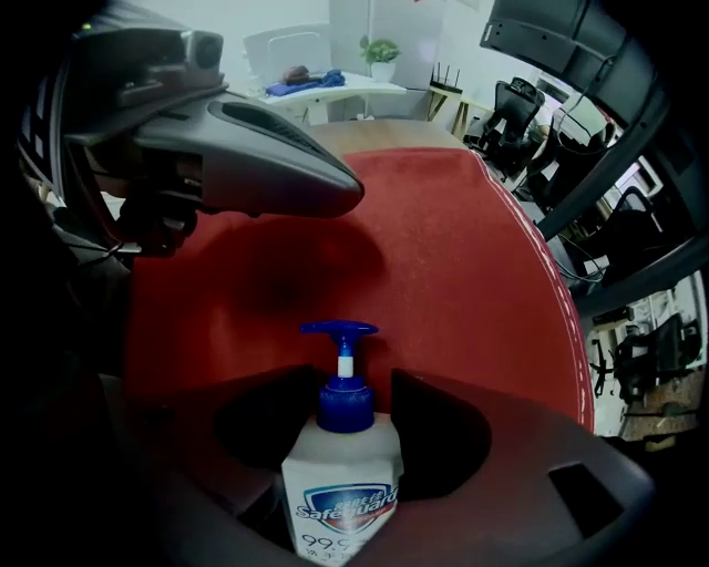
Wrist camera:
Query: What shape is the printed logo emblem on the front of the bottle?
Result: The emblem is shaped like a shield.
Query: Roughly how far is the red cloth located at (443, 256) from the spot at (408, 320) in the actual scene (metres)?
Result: ~0.073 meters
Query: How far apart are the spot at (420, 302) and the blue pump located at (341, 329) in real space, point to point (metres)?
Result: ~0.080 meters
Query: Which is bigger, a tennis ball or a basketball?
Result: A basketball is bigger than a tennis ball.
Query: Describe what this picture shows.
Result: A wide-angle wrist-camera view shows a dark gripper around a white Safeguard bottle with a blue pump, over a table covered in red, with another robot arm at the left and an office-like room behind.
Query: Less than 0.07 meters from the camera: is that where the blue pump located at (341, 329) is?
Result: no
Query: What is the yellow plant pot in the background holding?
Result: The pot is actually white, and it holds a green leafy plant.
